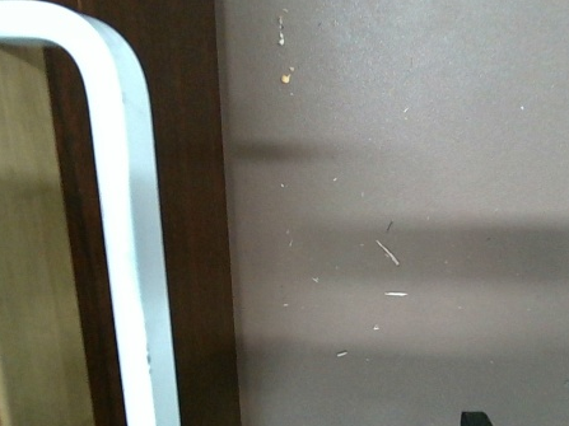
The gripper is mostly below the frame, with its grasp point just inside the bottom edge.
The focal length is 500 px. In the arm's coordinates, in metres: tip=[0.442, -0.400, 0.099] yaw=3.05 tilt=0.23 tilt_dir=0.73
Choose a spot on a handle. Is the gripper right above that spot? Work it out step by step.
Handle: pixel (107, 62)
Going straight down, the gripper lands at: (361, 297)
Offset right in the picture: about -0.034 m
Offset up in the picture: about 0.112 m
Picture right, in the arm's axes = (cos(yaw), sin(yaw)) = (cos(3.05), sin(3.05)) = (-0.996, 0.091)
Picture up, in the arm's axes = (-sin(yaw), cos(yaw)) = (-0.091, -0.996)
Move = offset right * picture right + offset up * picture up = -0.034 * (-0.996, 0.091) + 0.112 * (-0.091, -0.996) = (0.024, -0.115) m
Goal = tip + move = (0.442, -0.400) + (0.024, -0.115) = (0.466, -0.515) m
Length of the move = sqrt(0.024^2 + (-0.115)^2) = 0.117 m
Lined up (within 0.02 m)? 0.117 >= 0.02, so no
